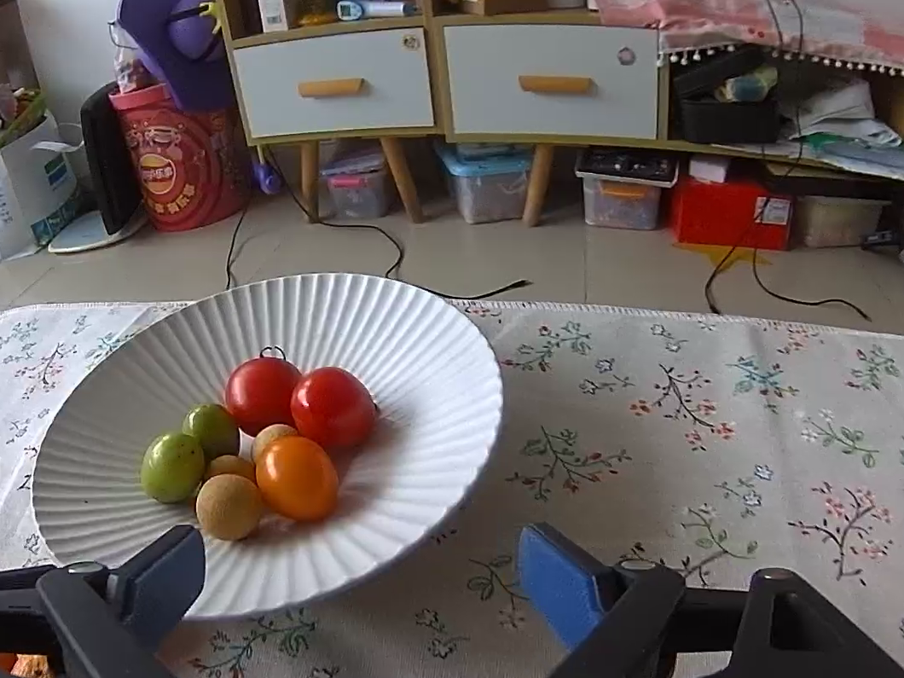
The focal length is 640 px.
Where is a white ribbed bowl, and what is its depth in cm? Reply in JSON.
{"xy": [431, 371], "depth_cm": 28.3}
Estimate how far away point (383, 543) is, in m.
0.205
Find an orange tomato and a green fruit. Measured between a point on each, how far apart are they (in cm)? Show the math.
Orange tomato: at (298, 478), depth ≈ 23.9 cm
Green fruit: at (175, 460), depth ≈ 25.2 cm
Gap in the image plane ≈ 5.2 cm
Depth gap = 25.2 - 23.9 = 1.3 cm
Total distance = √(gap in the image plane² + depth gap²) = √(5.2² + 1.3²) = 5.4 cm
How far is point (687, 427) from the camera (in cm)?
27.7
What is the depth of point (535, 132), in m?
1.006
